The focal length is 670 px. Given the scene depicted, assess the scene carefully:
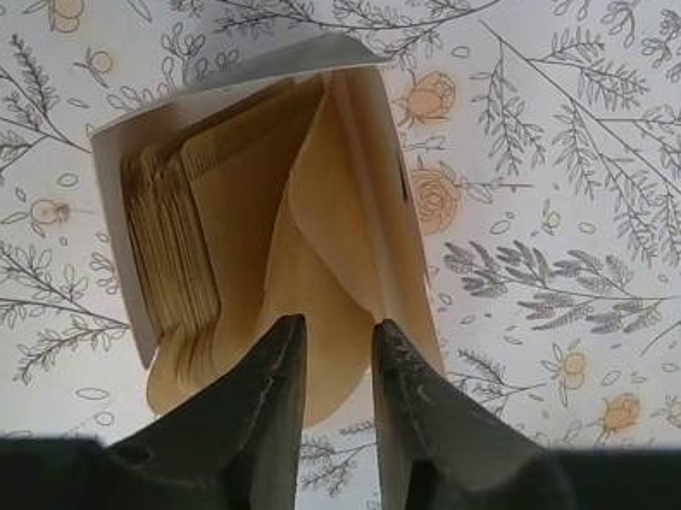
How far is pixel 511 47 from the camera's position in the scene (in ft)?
0.827

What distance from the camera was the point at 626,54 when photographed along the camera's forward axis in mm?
263

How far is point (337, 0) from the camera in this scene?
234 mm

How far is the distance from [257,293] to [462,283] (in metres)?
0.141

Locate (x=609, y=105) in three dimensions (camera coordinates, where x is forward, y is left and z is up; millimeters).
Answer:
(267, -108, 60)

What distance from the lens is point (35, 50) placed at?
217mm

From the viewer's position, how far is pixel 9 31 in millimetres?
214

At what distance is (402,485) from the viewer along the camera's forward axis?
8.2 centimetres

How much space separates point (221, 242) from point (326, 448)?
0.162m

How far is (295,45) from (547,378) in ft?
0.583

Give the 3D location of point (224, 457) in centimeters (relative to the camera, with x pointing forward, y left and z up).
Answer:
(7.2, 1.2, -2.2)

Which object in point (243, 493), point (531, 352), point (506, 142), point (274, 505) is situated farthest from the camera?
point (531, 352)

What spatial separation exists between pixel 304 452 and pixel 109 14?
0.181m

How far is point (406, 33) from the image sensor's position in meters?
0.242

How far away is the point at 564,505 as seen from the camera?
0.034m

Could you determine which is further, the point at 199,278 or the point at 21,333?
the point at 21,333

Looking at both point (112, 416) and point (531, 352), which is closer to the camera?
point (112, 416)

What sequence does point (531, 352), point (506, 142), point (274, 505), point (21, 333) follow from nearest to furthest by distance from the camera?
1. point (274, 505)
2. point (21, 333)
3. point (506, 142)
4. point (531, 352)

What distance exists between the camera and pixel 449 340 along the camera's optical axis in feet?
0.915

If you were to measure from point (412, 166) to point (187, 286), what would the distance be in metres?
0.133

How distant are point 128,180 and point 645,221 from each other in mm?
231

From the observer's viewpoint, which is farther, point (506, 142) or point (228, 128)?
point (506, 142)

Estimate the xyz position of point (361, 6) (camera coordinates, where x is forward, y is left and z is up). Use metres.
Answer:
(0.236, -0.007, 0.088)
